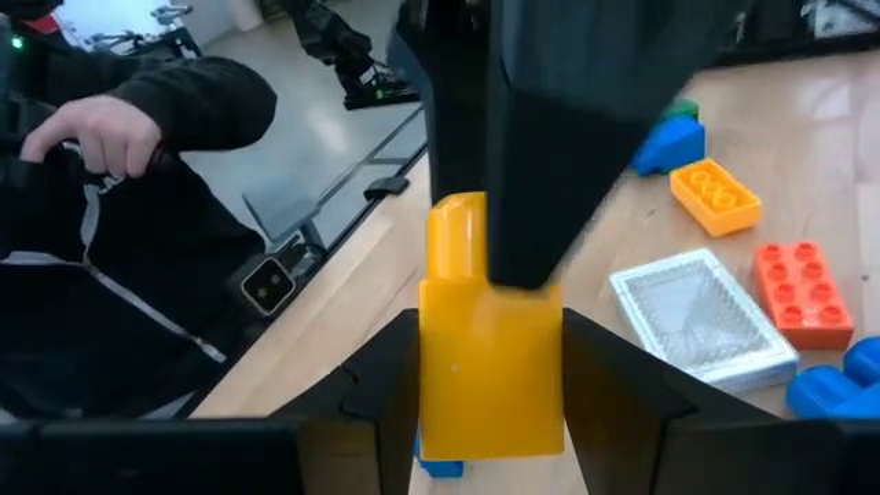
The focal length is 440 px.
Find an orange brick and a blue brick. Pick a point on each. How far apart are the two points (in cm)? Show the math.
Orange brick: pixel (802, 300), depth ≈ 23.8 cm
Blue brick: pixel (674, 149), depth ≈ 37.1 cm
Difference in the image plane ≈ 11.2 cm
Depth difference = 37.1 - 23.8 = 13.3 cm
Distance = √(difference in the image plane² + depth difference²) = √(11.2² + 13.3²) = 17.4 cm
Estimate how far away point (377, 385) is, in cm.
6.6
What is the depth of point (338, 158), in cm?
265.7
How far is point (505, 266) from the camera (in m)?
0.086
